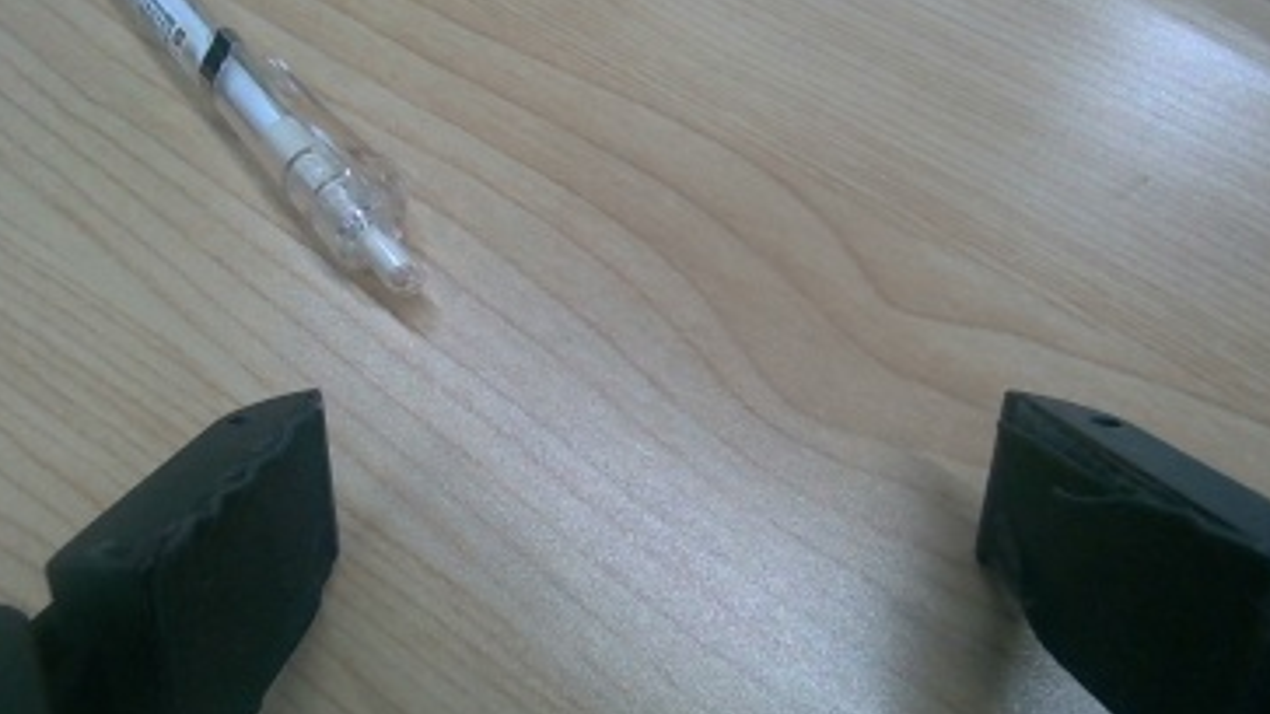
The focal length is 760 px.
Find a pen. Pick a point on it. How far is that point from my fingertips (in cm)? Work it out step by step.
Where the fingertips would meet: pixel (650, 428), depth ≈ 11.2 cm
Pen: pixel (330, 176), depth ≈ 11.8 cm
Forward = object depth − fingertip depth = 11.8 − 11.2 = 0.6 cm
Right of the fingertips ≈ -4.9 cm
Down from the fingertips ≈ -3.9 cm
Total distance = √(forward² + right² + down²) = √(0.6² + (-4.9)² + (-3.9)²) = 6.3 cm
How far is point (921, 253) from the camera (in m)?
0.123
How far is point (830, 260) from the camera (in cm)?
12.3
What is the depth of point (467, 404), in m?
0.112
